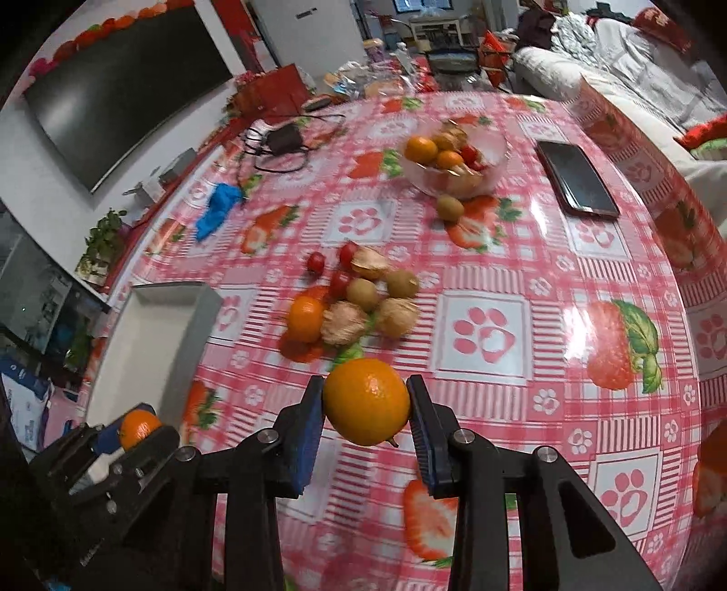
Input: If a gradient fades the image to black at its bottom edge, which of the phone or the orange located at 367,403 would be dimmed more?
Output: The orange.
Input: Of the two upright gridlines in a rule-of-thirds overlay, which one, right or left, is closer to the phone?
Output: Right.
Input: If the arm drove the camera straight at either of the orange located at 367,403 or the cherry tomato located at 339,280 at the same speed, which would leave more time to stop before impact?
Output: The cherry tomato.
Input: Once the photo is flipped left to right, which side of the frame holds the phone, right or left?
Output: Left.
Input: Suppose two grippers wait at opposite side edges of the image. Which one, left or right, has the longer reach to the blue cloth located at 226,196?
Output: Right.
